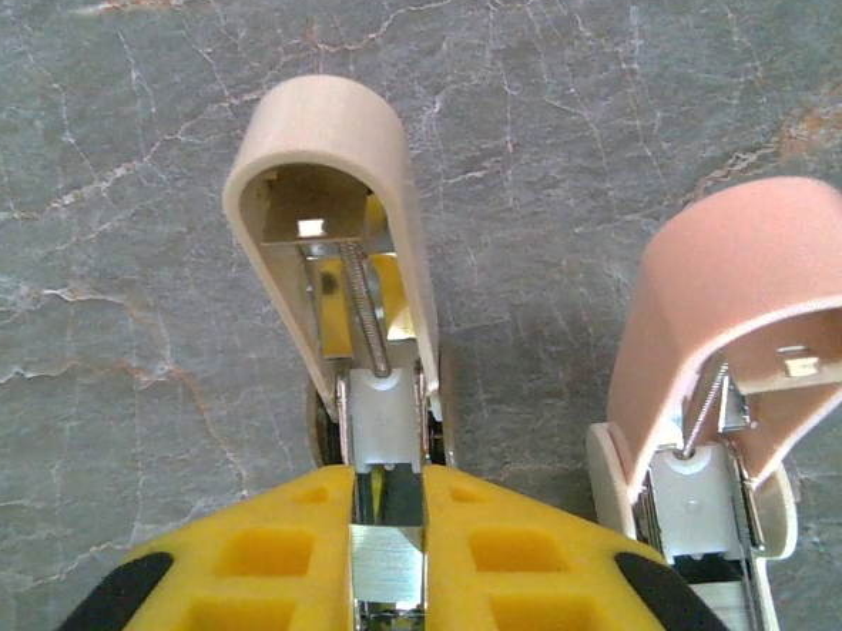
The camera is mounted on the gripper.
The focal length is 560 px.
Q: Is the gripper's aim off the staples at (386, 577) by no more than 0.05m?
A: yes
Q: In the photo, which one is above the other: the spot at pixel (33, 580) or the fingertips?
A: the fingertips
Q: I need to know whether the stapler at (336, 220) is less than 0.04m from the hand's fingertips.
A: no
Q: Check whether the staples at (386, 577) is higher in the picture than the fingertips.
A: no
